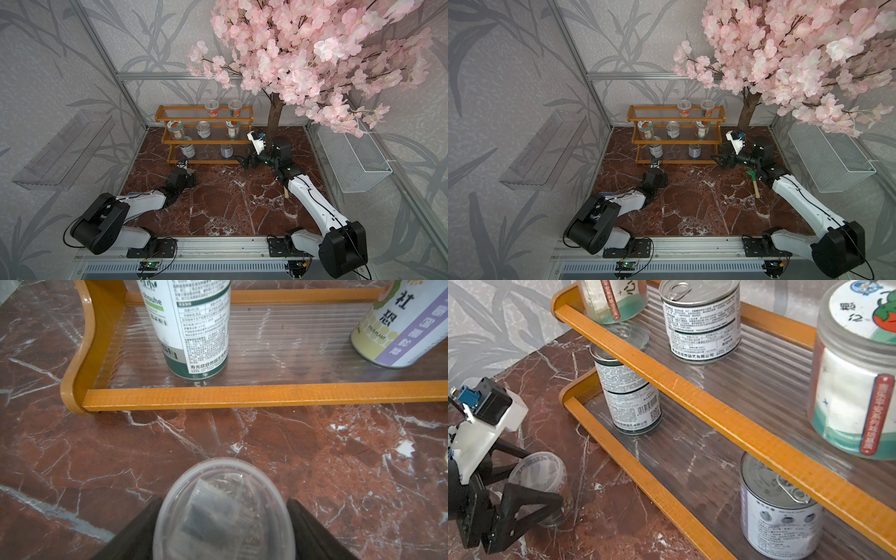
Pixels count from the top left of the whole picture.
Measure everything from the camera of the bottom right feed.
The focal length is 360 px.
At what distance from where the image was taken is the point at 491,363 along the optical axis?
2.427 feet

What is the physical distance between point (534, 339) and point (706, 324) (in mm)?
572

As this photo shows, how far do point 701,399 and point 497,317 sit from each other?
57.5 centimetres

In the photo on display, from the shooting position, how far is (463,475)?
33.6 centimetres

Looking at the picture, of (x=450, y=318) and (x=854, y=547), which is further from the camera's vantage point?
(x=450, y=318)

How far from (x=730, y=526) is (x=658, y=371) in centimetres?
17.7

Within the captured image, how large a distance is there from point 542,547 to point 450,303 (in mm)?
488

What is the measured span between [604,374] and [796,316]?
0.347m

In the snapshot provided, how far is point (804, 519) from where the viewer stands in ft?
1.064

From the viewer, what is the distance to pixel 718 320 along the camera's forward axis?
1.089ft

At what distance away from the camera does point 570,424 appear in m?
0.559

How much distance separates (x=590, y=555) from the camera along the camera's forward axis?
41.3 cm

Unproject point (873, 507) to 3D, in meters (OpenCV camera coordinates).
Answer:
(0.119, 0.048, 0.239)

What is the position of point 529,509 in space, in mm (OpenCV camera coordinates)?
(-162, 93, 397)

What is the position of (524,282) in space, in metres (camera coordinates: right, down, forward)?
(-0.311, -0.268, 0.714)

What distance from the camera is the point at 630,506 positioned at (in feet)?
1.475

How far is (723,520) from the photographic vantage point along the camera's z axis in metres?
0.415

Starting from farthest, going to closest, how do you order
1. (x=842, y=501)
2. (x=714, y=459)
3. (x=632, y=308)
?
(x=714, y=459), (x=632, y=308), (x=842, y=501)

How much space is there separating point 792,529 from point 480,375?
676mm

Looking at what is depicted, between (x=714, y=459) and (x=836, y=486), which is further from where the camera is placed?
(x=714, y=459)

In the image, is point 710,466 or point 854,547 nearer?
point 854,547

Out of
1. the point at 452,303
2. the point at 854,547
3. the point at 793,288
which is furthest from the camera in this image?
the point at 452,303

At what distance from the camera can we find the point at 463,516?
13.67 inches
